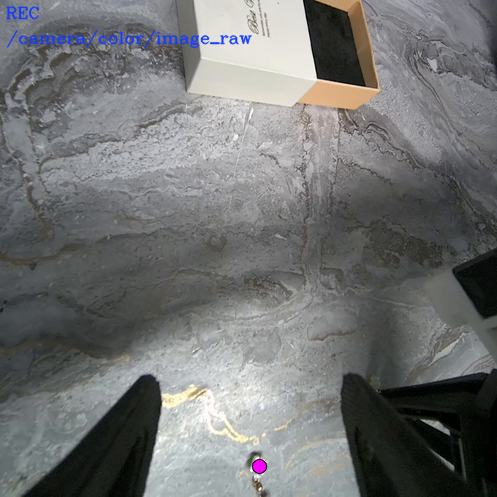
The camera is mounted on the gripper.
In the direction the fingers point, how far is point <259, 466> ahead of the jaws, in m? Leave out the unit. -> 0.037
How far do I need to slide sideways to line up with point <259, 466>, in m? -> 0.005 right
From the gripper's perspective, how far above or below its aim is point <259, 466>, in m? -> 0.124 down
